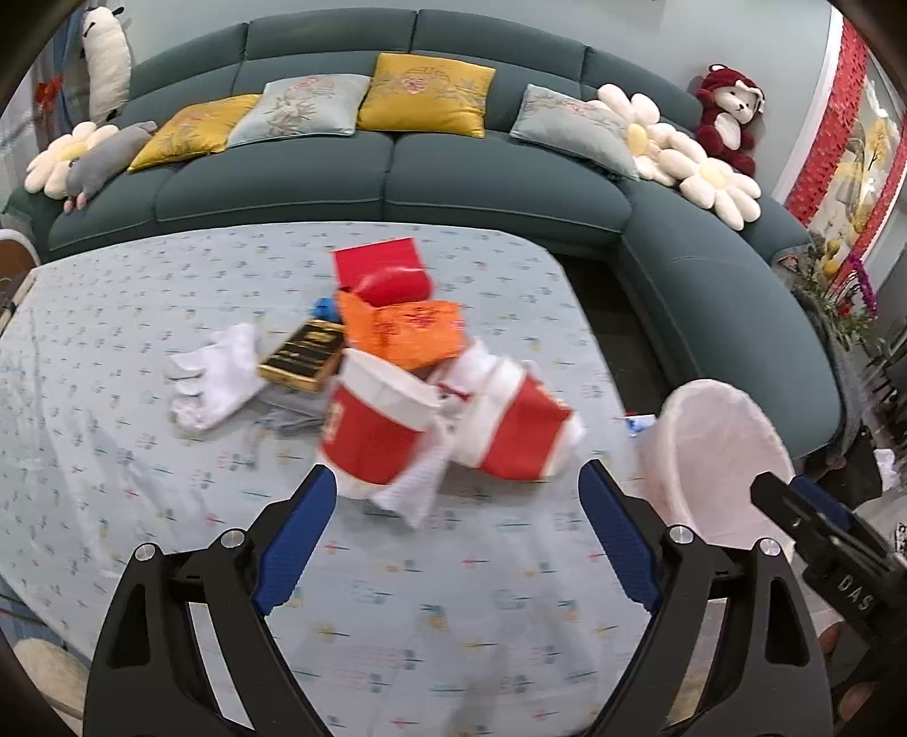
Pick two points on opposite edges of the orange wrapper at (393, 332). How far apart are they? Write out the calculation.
Actual span: about 9.7 cm
Edges: (345, 328), (463, 339)
Span in the image = sqrt((463 - 345)^2 + (339 - 328)^2) = 119 px
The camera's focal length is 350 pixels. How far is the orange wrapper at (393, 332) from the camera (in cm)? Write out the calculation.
Distance = focal length * actual span / span in the image = 350 * 9.7 / 119 = 28.5 cm
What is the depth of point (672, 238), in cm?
74.1
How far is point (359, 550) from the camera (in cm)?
20.9
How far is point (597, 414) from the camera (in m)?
0.308
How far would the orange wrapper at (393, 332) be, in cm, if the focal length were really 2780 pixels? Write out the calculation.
Distance = focal length * actual span / span in the image = 2780 * 9.7 / 119 = 226.6 cm
